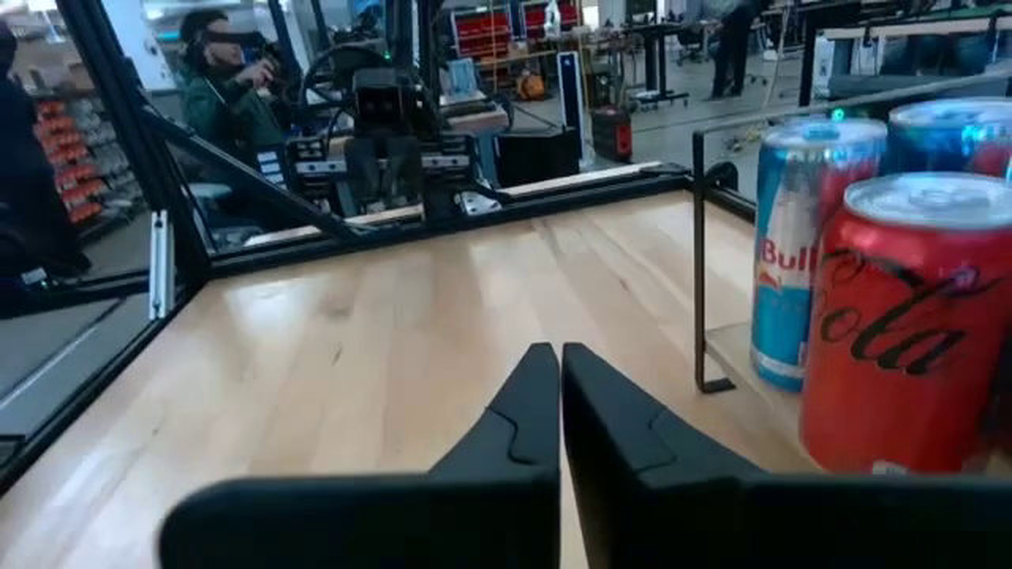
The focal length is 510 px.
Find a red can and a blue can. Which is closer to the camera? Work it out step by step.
Red can: pixel (903, 323), depth ≈ 17.2 cm
Blue can: pixel (805, 245), depth ≈ 23.8 cm
Compare the depths: 17.2 < 23.8
Answer: red can
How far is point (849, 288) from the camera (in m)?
0.182
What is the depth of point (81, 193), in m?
4.218
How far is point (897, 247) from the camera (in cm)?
16.7
